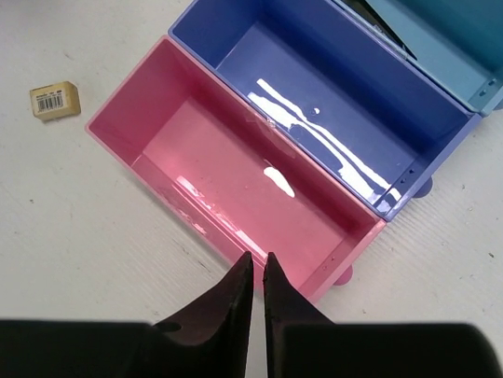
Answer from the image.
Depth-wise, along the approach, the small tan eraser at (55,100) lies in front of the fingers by 165 mm.
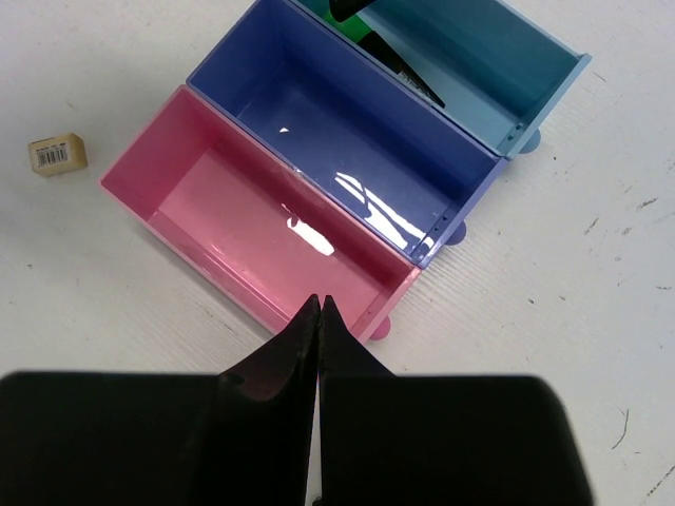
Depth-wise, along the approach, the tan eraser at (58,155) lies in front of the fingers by 154 mm.
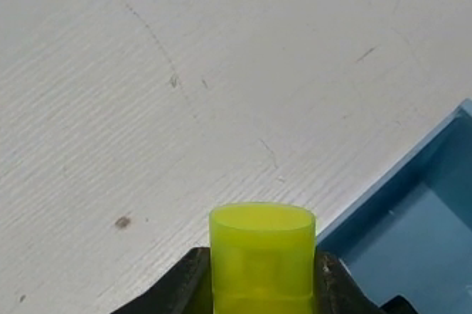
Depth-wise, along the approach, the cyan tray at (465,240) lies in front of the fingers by 65 mm.
